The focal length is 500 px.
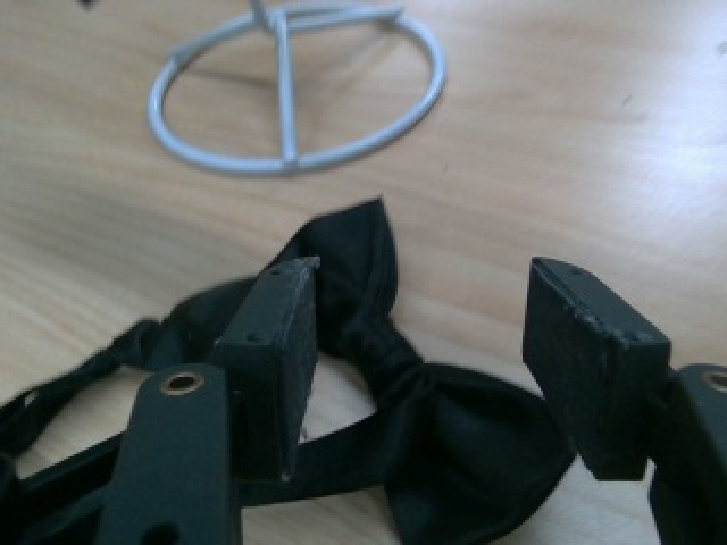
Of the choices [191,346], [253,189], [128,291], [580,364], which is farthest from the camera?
[253,189]

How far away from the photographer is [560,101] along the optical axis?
8.00 inches

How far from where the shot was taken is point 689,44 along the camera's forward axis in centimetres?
21.9

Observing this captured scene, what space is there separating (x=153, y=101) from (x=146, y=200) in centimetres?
6.3

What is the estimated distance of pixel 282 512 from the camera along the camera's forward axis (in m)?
0.114

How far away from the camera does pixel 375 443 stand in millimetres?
100

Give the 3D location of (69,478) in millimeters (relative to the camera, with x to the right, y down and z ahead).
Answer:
(-36, 26, 62)

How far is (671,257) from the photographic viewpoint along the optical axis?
14.9 centimetres

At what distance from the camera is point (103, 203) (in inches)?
7.69

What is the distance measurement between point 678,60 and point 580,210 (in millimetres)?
109

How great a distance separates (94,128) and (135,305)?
0.366 ft

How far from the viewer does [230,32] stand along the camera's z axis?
265 mm

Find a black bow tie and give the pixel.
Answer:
(403,375)

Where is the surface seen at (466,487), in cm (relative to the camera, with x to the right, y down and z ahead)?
(2.0, 4.2, 9.5)

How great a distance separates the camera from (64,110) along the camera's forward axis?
0.789 ft

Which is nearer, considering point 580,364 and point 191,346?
point 580,364

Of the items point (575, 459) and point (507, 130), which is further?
point (507, 130)

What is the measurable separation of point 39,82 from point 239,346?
265 millimetres
